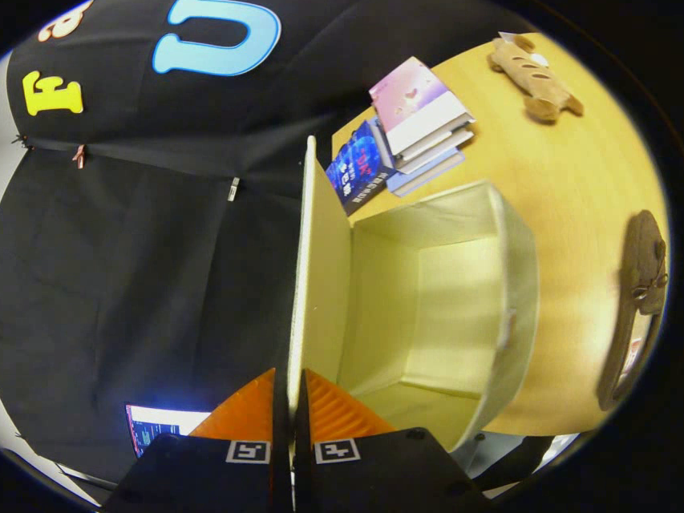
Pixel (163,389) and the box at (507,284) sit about 101 cm from each other.
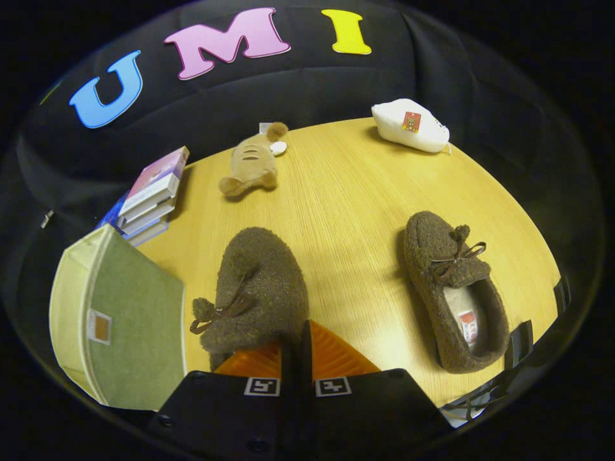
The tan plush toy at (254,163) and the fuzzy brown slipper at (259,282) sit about 32 cm from each other.
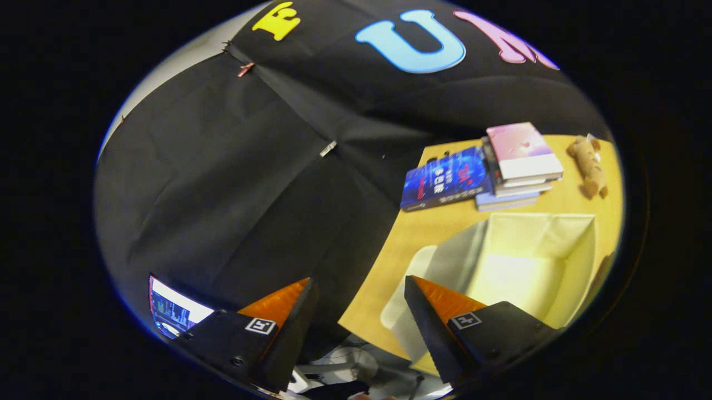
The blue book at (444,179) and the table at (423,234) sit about 19 cm from each other.
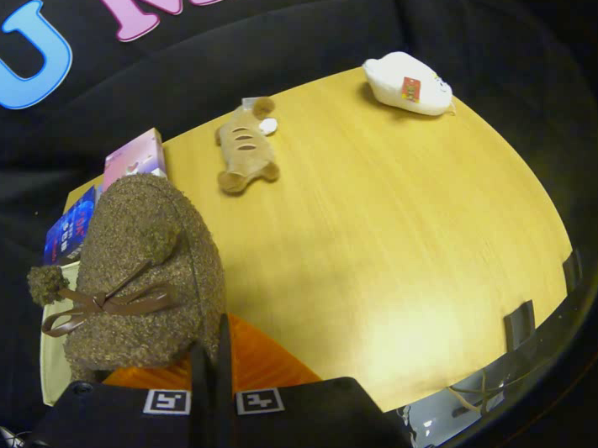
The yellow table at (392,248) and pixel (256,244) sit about 22 cm from each other.
